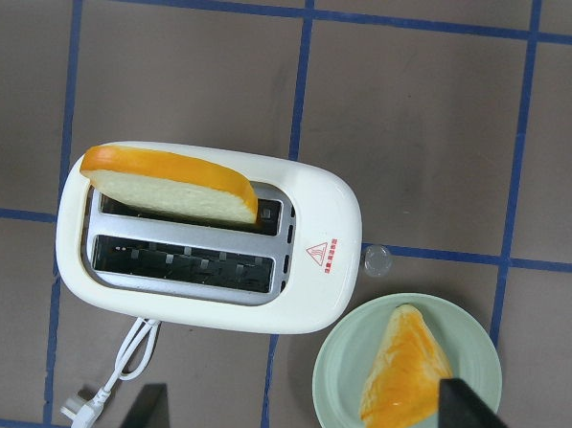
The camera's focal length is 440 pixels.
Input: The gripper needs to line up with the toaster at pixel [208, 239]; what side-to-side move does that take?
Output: Looks like 5.6 centimeters left.
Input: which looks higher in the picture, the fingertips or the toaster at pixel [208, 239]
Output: In the picture, the toaster at pixel [208, 239] appears higher than the fingertips.
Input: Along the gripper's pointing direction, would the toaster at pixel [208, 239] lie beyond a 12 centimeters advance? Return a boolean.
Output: true
